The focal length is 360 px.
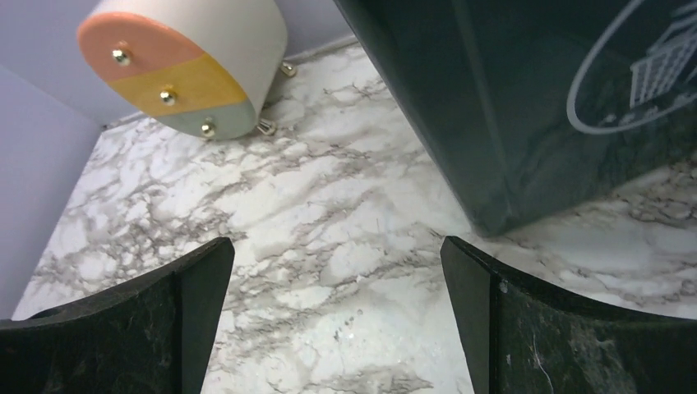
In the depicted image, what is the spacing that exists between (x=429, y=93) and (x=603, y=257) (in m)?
0.260

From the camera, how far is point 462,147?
201 mm

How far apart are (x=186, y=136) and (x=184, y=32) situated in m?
0.319

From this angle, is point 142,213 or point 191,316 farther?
point 142,213

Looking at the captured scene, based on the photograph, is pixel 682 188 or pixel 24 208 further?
pixel 24 208

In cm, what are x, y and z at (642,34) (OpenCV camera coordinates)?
(13.3, -7.5, 16.1)

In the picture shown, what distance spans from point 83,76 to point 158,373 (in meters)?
0.911

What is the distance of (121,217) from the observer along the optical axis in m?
0.667

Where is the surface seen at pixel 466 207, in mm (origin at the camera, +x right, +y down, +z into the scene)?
(92, 6, 284)

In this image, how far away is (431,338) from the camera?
1.123 feet

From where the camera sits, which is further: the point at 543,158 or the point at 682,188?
the point at 682,188

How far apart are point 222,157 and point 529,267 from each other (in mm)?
500

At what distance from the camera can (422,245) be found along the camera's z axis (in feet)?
1.275

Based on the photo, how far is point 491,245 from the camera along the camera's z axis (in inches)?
14.06

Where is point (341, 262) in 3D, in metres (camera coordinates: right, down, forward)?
(-0.011, 0.074, 0.422)

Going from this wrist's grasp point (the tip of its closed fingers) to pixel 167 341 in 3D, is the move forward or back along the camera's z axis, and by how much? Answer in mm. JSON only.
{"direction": "back", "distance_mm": 54}

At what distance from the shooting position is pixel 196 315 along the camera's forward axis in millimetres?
114

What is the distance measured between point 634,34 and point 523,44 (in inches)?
2.30

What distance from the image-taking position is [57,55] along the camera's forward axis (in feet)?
2.348

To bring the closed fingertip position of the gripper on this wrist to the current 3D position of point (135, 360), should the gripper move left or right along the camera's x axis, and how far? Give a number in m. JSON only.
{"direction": "left", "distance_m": 0.043}

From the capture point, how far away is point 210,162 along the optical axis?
620 mm

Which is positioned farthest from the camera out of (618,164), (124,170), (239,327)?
(124,170)

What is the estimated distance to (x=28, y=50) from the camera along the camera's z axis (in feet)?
2.343

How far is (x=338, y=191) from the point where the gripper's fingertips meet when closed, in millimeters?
325

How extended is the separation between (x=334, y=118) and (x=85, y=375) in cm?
49.6

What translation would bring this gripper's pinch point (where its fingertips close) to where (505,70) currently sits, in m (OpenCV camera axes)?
(0.075, -0.076, 0.007)

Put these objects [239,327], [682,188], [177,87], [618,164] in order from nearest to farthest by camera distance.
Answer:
1. [618,164]
2. [682,188]
3. [239,327]
4. [177,87]
